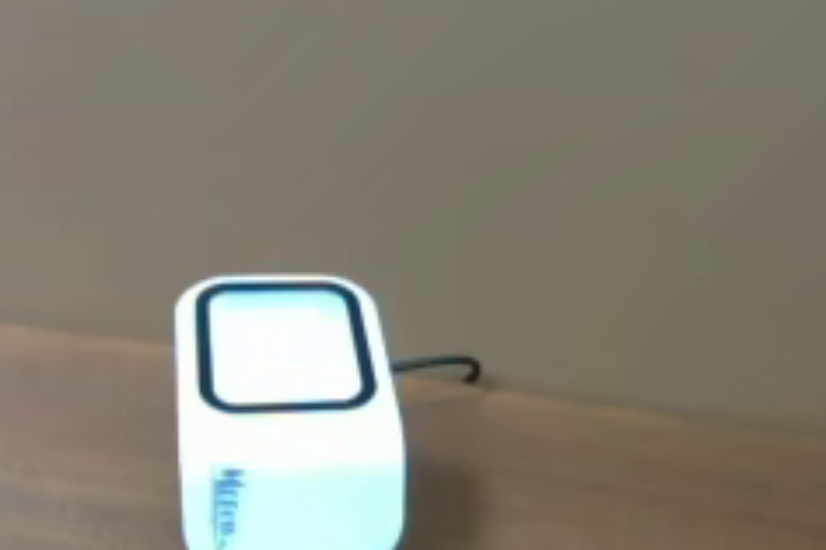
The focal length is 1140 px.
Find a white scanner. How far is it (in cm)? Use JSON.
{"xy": [292, 422], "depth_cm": 44.9}
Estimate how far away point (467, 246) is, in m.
0.617
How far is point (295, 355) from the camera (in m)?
0.476
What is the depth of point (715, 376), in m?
0.619
